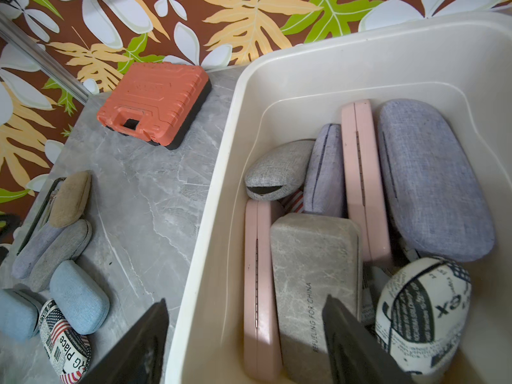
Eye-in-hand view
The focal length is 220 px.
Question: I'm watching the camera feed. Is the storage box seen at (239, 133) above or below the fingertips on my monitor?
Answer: above

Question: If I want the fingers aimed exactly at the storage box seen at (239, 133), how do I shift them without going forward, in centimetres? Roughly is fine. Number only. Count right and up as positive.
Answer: [+0, +4]

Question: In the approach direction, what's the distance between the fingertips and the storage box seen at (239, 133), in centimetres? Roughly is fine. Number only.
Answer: 16

